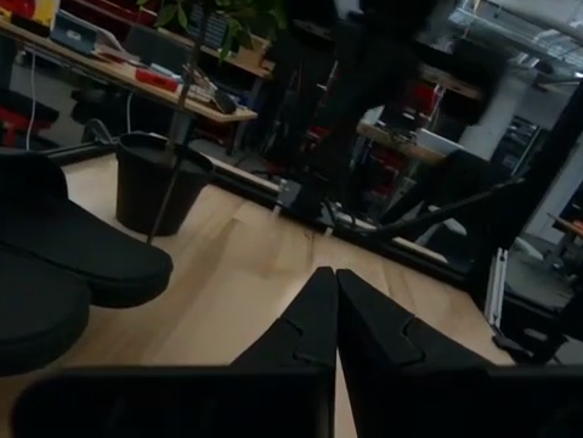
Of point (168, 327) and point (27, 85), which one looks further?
point (27, 85)

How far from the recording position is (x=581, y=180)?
4.221m

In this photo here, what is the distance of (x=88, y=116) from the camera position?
258.5 cm

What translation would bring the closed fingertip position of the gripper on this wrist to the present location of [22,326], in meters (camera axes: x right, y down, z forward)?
(-0.152, 0.035, 0.095)

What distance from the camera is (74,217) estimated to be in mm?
326

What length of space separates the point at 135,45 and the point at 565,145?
110.77 inches

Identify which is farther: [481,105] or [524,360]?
[524,360]

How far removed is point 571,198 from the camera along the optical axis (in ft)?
13.940

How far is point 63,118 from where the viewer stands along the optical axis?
8.738ft

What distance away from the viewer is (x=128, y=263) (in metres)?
0.293

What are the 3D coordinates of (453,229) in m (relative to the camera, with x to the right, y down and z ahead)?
(0.898, 0.058, 2.151)

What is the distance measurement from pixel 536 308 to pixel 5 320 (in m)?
0.905

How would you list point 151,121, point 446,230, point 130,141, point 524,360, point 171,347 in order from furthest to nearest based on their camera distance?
point 151,121 > point 446,230 > point 524,360 > point 130,141 > point 171,347

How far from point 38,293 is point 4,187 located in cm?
12.3

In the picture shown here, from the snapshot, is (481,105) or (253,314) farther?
(253,314)

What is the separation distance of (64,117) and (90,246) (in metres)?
2.830

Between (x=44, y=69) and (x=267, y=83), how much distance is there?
8.076ft

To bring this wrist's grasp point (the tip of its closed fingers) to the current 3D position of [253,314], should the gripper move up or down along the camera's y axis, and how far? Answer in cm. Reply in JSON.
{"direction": "down", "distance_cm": 8.4}

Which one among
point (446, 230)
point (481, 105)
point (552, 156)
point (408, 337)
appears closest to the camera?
point (408, 337)

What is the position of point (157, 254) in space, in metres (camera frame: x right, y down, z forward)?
(-0.108, 0.029, 0.319)

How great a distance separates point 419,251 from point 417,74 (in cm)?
60.6

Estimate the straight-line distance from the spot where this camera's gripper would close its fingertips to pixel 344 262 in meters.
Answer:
0.576

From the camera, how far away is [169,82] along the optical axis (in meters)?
2.141

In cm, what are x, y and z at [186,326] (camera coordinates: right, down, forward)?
(-9.8, 10.1, 36.8)

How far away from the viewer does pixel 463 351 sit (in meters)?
0.063

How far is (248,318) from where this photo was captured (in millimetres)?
418

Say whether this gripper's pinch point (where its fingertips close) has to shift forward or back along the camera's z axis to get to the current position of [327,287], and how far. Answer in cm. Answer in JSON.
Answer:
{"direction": "back", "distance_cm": 1.8}
